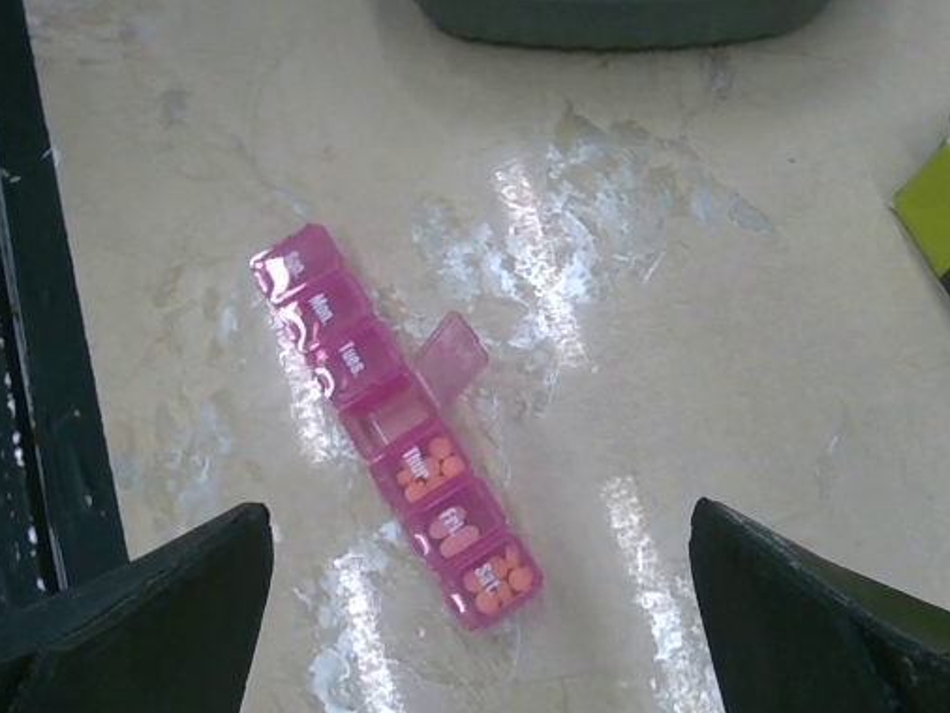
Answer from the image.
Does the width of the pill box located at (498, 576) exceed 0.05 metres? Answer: no
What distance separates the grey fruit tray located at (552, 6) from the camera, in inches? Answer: 13.1 inches
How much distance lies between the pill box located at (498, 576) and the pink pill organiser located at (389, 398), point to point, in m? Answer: 0.093 metres
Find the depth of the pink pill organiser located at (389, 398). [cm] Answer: 33.1 centimetres
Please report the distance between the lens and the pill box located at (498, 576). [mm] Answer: 304 millimetres
